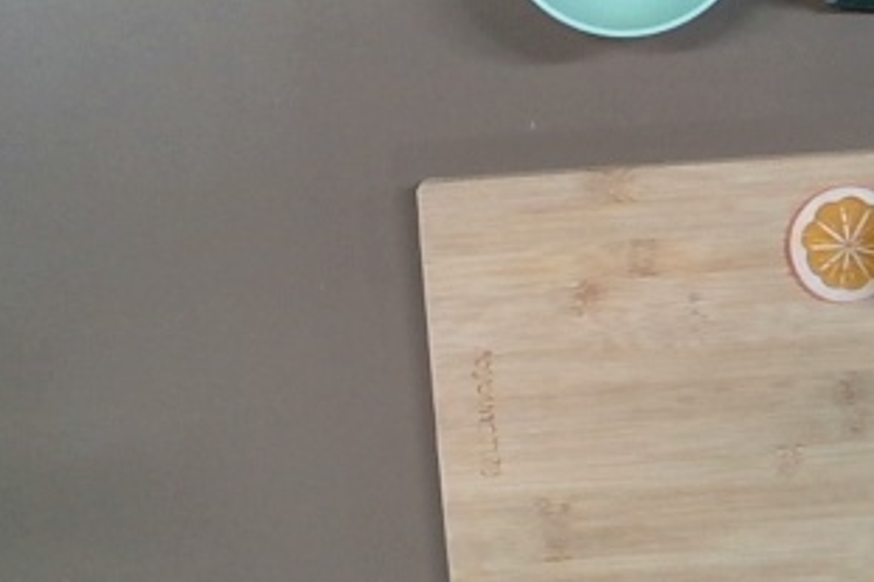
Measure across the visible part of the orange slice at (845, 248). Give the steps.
True span ≈ 5.6 cm
Edges: (845, 186), (845, 299)
Span in the image = 299 - 186 = 113 px
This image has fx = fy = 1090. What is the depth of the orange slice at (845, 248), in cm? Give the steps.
Depth = focal length × true span / span in the image = 1090 × 5.6 / 113 = 54.0 cm
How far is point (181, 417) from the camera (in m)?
0.574
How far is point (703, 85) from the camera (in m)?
0.540
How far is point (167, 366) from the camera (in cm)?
56.9
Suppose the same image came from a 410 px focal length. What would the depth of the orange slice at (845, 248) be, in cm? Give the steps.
Depth = focal length × true span / span in the image = 410 × 5.6 / 113 = 20.3 cm
